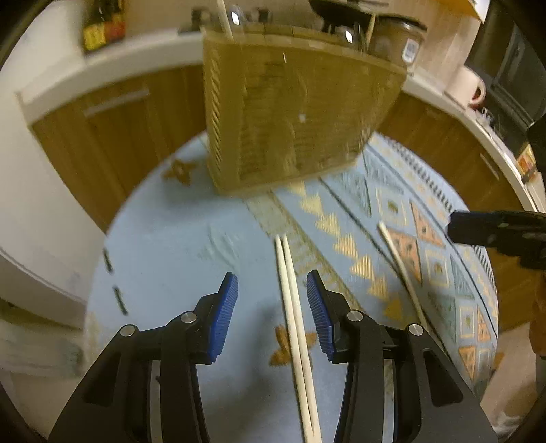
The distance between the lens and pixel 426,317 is 167 mm.
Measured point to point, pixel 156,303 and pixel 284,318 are 104 mm apart.
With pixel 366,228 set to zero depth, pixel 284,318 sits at -55 mm.
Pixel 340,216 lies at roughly 210 mm from the camera.
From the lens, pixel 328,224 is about 203 mm away.
